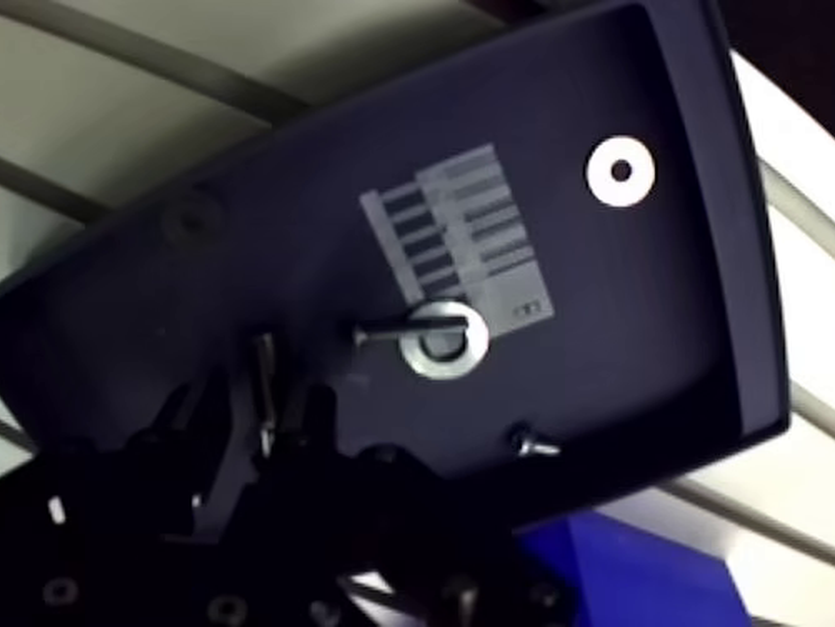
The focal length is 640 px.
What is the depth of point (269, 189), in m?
0.16
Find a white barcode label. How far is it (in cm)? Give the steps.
Location: (445, 219)
Opposite edges: (395, 279), (523, 228)
Apparent size = √((523 - 395)² + (279 - 228)²) = 138 px
Real size ≈ 3.6 cm
Depth = focal length · real size / apparent size = 640 · 3.6 / 138 = 16.7 cm
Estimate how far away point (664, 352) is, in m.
0.17
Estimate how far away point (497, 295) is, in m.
0.17
